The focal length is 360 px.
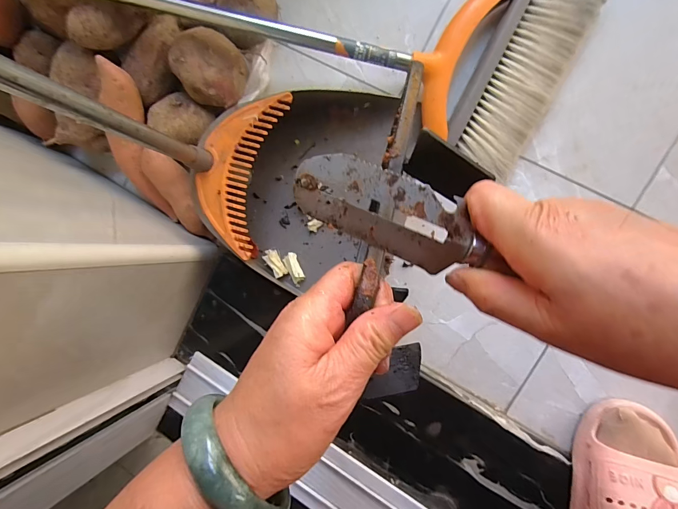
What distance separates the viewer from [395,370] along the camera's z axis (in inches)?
10.37

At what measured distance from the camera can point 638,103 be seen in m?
0.400

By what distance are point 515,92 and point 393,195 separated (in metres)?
0.319

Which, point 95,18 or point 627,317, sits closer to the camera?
point 627,317

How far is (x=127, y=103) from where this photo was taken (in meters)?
0.427

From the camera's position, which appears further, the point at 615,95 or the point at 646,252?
the point at 615,95

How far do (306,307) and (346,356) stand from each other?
0.029m

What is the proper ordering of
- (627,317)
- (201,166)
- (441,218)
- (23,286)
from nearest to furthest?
1. (627,317)
2. (441,218)
3. (23,286)
4. (201,166)

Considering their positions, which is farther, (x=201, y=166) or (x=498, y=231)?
(x=201, y=166)

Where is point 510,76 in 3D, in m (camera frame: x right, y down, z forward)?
(0.191, -0.198, 0.402)

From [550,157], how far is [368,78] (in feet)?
0.784

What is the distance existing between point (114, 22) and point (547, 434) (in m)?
0.696

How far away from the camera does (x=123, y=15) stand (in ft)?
1.361

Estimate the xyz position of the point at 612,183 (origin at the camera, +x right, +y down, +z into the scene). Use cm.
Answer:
(30.8, -8.0, 40.6)

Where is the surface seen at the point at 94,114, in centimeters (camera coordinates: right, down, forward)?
(-17.8, -10.2, 26.1)

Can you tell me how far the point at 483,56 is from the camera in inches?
16.11

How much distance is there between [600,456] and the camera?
1.243ft

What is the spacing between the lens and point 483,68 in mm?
405

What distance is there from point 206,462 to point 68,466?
1.042 feet

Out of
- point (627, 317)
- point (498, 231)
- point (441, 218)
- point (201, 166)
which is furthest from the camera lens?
point (201, 166)

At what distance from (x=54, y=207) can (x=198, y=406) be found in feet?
0.921

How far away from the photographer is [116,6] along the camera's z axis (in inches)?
16.03

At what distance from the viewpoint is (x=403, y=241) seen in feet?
0.602
